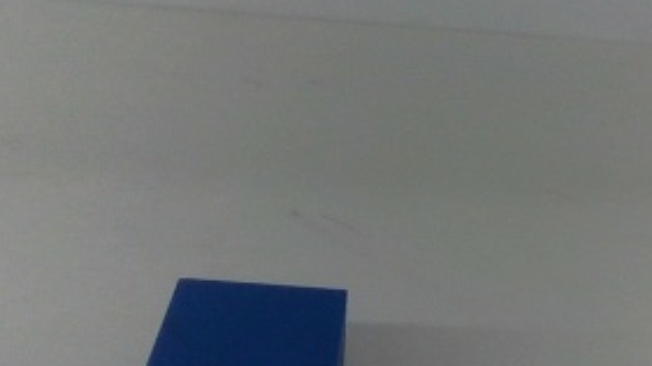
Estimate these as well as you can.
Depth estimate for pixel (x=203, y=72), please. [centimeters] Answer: 58
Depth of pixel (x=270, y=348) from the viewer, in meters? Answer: 0.29
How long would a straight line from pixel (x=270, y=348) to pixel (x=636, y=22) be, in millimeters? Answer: 438
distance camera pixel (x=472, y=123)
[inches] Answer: 21
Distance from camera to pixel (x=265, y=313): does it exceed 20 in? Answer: nope
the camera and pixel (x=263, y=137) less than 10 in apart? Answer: nope
